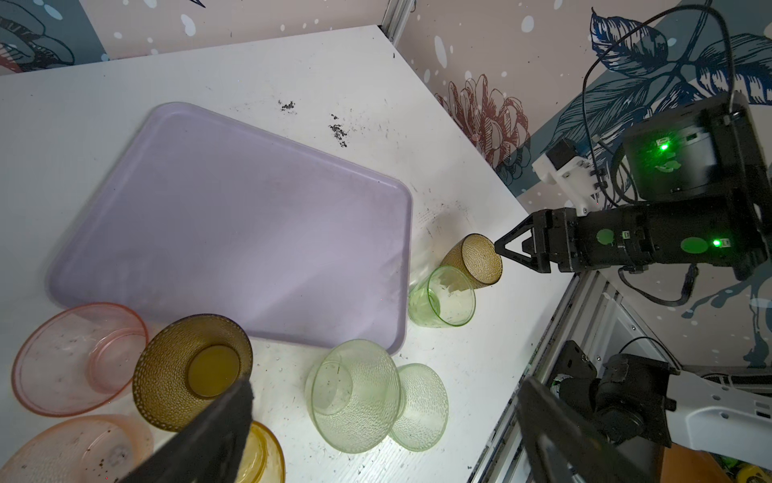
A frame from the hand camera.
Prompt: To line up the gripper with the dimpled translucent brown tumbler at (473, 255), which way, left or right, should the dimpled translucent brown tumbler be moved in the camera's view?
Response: left

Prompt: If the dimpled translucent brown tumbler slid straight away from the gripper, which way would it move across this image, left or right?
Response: right

